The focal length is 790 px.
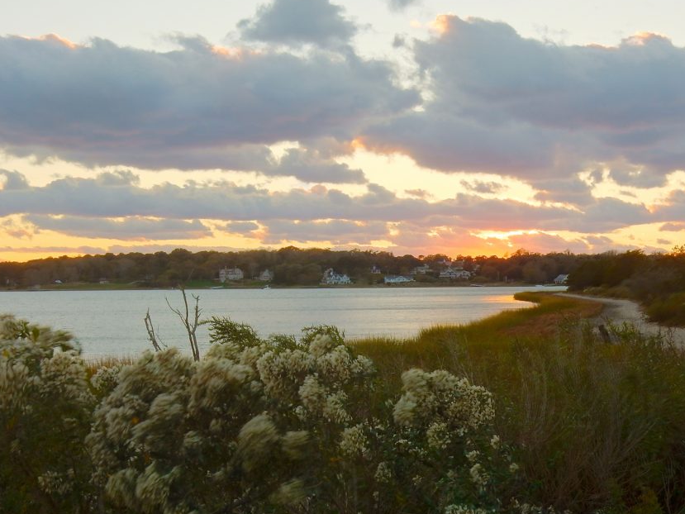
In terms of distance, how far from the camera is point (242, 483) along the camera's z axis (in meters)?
3.91

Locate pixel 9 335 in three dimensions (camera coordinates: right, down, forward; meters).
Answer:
(-1.84, 0.43, 4.45)

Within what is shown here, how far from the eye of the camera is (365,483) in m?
4.48

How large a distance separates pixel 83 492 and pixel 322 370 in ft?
4.99

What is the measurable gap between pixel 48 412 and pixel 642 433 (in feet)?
16.1

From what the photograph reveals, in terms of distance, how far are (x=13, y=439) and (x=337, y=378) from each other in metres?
1.70

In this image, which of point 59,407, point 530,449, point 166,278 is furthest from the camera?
point 166,278

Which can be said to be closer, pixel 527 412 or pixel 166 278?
pixel 527 412

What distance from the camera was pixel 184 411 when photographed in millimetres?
3781

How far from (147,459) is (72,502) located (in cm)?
71

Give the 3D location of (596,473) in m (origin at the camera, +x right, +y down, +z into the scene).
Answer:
(2.13, 1.83, 6.58)

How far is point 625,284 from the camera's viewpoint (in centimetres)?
7650

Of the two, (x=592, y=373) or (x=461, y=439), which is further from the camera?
(x=592, y=373)

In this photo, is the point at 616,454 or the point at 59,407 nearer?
the point at 59,407

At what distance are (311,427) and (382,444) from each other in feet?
1.52

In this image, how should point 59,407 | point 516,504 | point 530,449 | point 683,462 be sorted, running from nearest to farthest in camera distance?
point 59,407, point 516,504, point 530,449, point 683,462

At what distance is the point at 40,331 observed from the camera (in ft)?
14.8

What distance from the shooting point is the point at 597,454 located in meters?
6.70

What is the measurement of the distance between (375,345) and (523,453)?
55.8 feet

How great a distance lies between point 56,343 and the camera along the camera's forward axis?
449 cm

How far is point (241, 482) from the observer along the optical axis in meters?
3.91

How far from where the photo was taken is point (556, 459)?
6.66m

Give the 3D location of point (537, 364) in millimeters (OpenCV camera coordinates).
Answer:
(2207, 1212, 8875)
